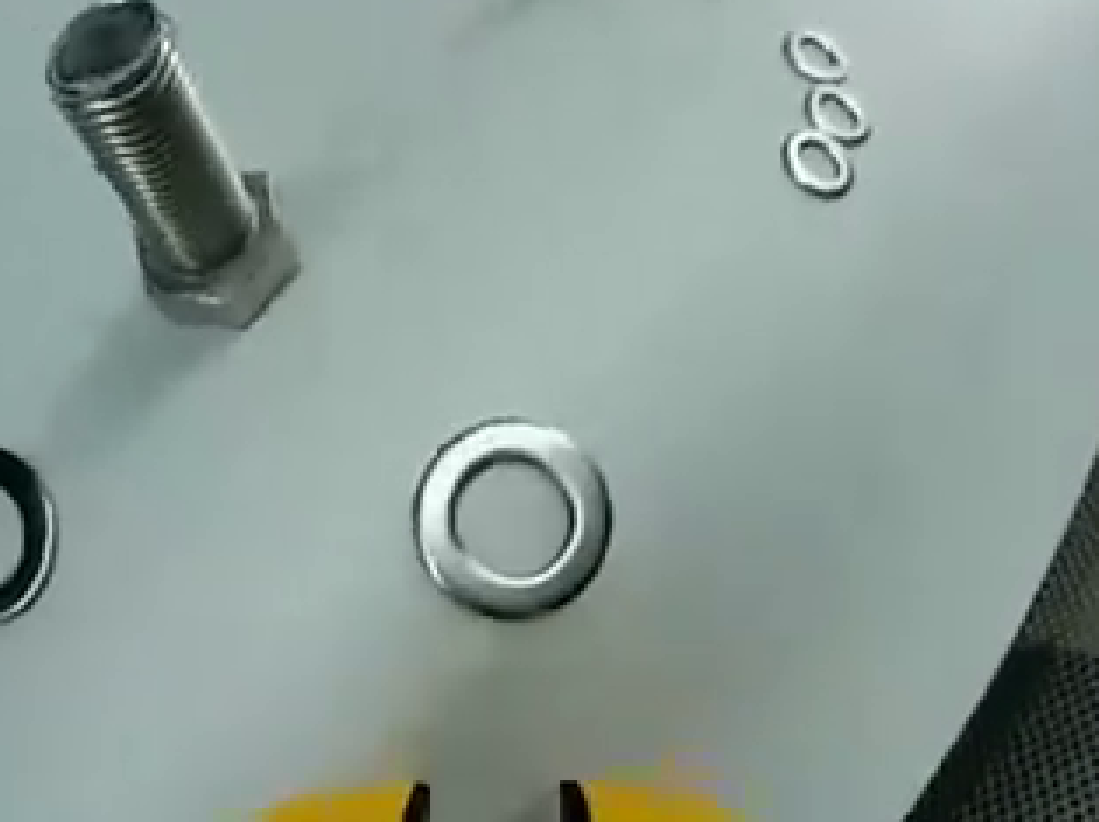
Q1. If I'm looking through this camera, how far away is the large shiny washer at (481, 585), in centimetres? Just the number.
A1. 13.4

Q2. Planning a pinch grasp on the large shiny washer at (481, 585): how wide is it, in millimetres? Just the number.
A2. 37

